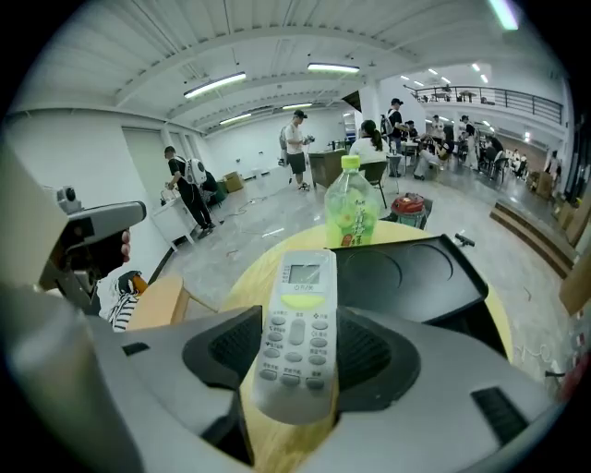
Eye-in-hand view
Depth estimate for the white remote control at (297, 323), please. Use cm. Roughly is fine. 8 cm
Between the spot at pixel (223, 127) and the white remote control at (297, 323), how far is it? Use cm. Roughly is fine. 664 cm
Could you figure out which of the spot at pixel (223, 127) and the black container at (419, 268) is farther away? The spot at pixel (223, 127)
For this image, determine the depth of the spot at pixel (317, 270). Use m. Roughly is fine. 0.10 m
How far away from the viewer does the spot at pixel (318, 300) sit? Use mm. 92 mm
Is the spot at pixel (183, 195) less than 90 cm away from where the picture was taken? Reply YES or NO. NO
